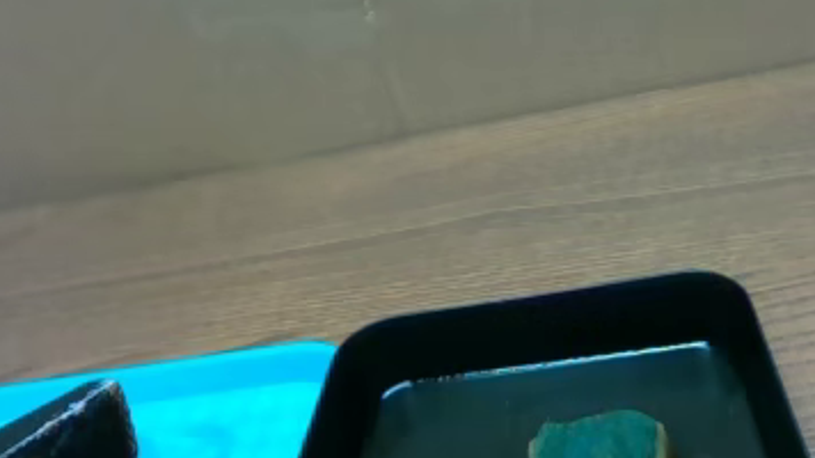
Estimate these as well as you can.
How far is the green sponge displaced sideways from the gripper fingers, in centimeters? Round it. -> Right 4 centimetres.
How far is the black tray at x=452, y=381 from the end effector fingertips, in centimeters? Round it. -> 28 centimetres.
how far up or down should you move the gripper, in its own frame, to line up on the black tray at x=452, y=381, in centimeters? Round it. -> Down 18 centimetres.
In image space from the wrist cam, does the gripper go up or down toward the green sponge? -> Down.
